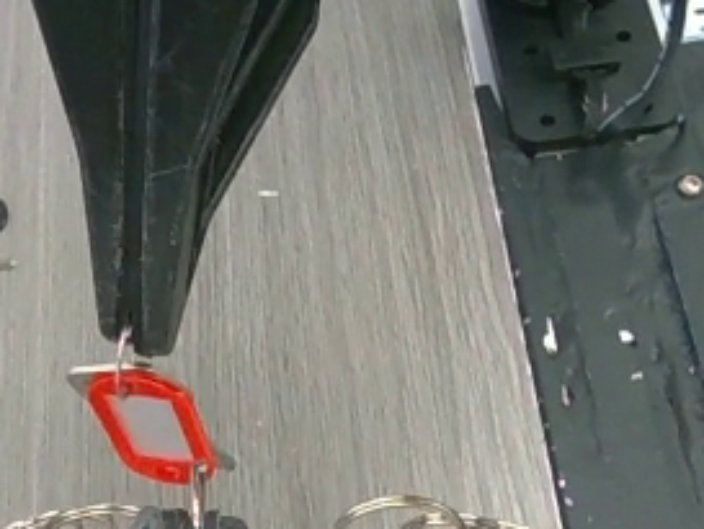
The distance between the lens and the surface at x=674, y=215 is 17.0 inches.
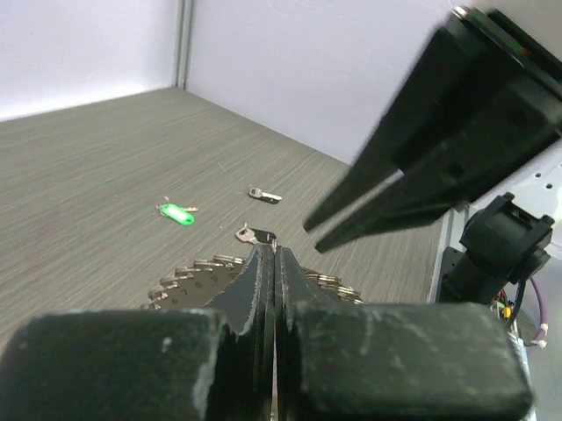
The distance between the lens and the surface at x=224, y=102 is 34.2 inches.
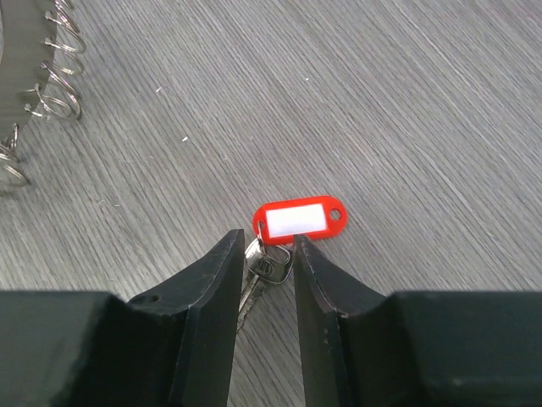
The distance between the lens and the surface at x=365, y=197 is 6.9 inches.
